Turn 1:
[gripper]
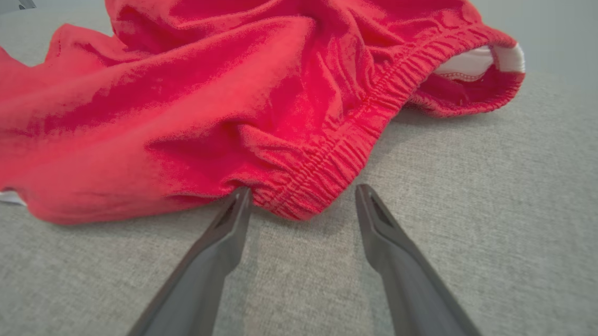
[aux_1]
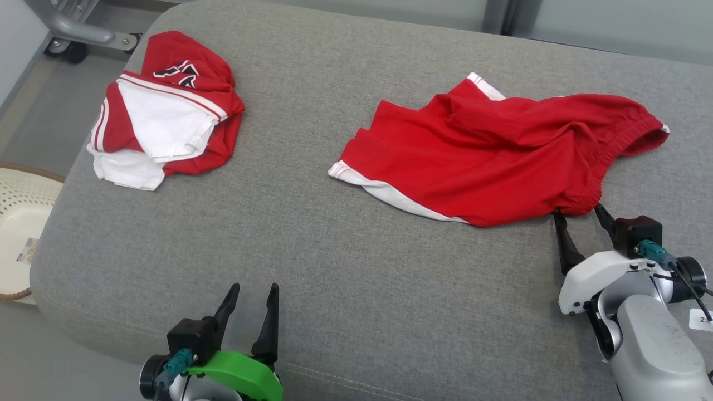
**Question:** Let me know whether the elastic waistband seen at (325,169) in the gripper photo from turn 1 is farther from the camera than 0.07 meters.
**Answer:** yes

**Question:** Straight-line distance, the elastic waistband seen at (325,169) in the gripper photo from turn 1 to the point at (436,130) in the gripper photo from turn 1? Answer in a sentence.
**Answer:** In the real scene, the elastic waistband seen at (325,169) in the gripper photo from turn 1 and the point at (436,130) in the gripper photo from turn 1 are separated by 0.094 meters, point to point.

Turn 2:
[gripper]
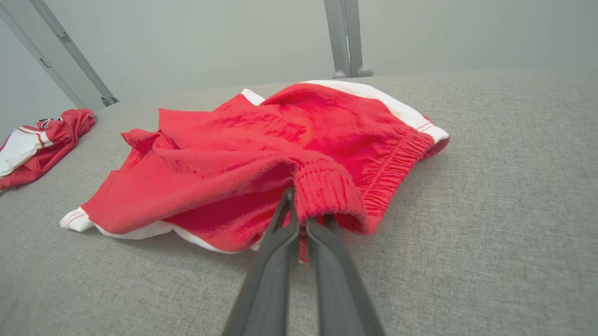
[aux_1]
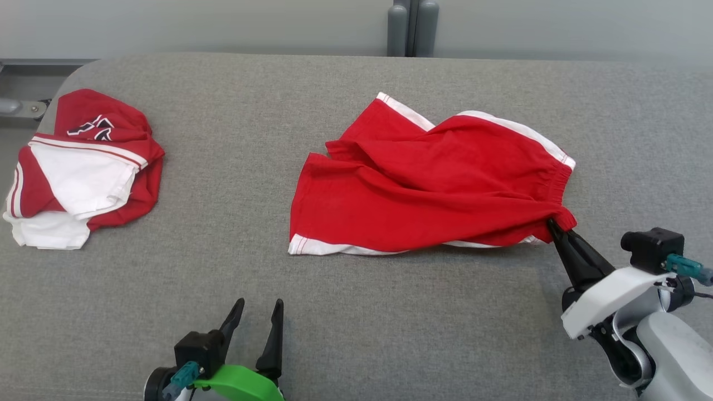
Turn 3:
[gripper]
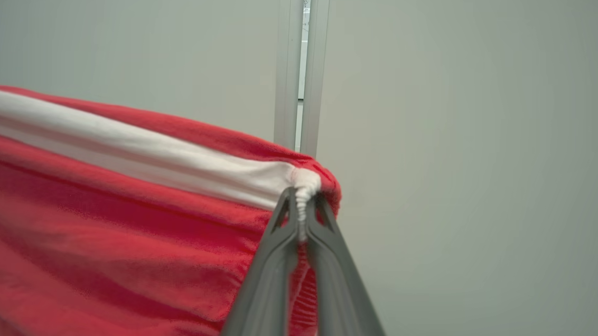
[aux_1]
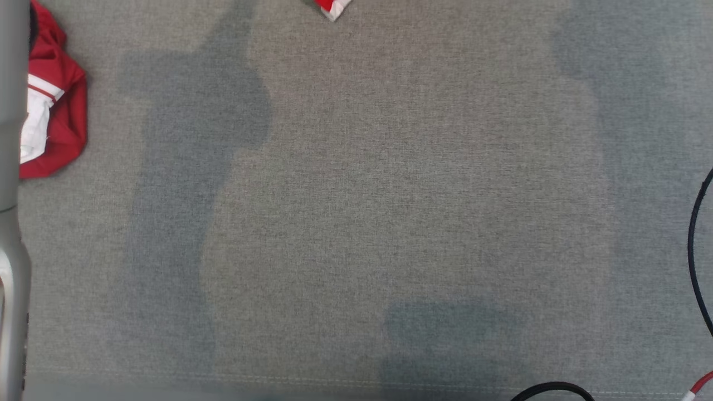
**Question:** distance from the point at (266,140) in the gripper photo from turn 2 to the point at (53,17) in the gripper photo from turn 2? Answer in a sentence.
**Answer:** Going straight from the point at (266,140) in the gripper photo from turn 2 to the point at (53,17) in the gripper photo from turn 2 covers 1.190 meters.

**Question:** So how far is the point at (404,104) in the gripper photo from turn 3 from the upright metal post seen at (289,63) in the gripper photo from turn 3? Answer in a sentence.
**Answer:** The point at (404,104) in the gripper photo from turn 3 and the upright metal post seen at (289,63) in the gripper photo from turn 3 sit about 0.191 meters from each other.

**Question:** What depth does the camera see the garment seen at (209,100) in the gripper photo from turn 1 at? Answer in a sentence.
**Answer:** Looking through the camera, the garment seen at (209,100) in the gripper photo from turn 1 is about 0.114 meters away.

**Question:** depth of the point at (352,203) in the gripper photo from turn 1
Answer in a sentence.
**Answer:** In camera coordinates, the point at (352,203) in the gripper photo from turn 1 has a depth of 0.124 meters.

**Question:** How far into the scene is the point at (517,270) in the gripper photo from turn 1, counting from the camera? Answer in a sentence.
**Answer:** In camera coordinates, the point at (517,270) in the gripper photo from turn 1 has a depth of 0.106 meters.

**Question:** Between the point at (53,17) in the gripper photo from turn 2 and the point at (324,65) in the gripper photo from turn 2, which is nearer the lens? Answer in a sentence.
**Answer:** Between the point at (53,17) in the gripper photo from turn 2 and the point at (324,65) in the gripper photo from turn 2, the nearer to the camera turns out to be the point at (324,65) in the gripper photo from turn 2.

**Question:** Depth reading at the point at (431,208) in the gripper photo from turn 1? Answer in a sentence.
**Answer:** The camera sees the point at (431,208) in the gripper photo from turn 1 at a depth of 0.124 meters.

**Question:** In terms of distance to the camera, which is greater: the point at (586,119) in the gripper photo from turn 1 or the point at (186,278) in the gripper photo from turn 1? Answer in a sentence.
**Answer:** Of the pair the point at (586,119) in the gripper photo from turn 1 and the point at (186,278) in the gripper photo from turn 1, the one farther out is the point at (586,119) in the gripper photo from turn 1.

